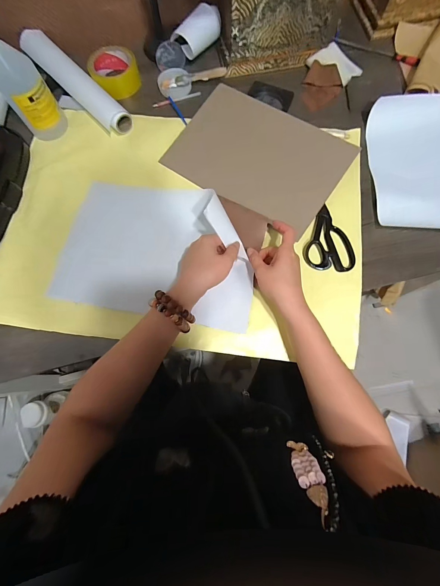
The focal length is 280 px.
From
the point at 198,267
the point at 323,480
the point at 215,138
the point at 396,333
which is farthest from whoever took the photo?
the point at 396,333

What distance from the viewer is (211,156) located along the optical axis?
55.7 centimetres

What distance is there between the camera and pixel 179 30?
557 millimetres

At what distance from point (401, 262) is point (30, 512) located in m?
0.593

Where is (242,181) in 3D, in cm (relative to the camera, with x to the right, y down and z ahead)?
(4.3, -21.7, 54.4)

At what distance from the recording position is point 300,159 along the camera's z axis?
529 millimetres

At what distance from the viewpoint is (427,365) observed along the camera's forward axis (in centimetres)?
112.2

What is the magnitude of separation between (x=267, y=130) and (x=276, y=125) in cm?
1.8

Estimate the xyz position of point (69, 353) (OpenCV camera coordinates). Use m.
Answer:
(-0.245, 0.098, 0.455)

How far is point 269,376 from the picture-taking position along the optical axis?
0.523m

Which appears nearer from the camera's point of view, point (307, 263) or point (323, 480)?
point (323, 480)

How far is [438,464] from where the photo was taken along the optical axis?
3.106 ft

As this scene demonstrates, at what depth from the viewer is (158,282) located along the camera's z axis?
0.512 metres

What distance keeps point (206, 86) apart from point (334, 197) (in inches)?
14.20

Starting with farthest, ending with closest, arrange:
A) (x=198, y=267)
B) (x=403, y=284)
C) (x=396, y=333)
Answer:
1. (x=396, y=333)
2. (x=403, y=284)
3. (x=198, y=267)

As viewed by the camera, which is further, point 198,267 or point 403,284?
point 403,284

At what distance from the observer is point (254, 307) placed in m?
0.476

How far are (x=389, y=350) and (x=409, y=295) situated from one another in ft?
0.840

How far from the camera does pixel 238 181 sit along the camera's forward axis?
0.544 meters

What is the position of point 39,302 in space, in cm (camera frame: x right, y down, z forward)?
(-30.9, 1.6, 47.9)

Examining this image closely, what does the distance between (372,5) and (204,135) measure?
18.78 inches

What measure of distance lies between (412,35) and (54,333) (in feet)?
3.119

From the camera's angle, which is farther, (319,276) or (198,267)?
(319,276)
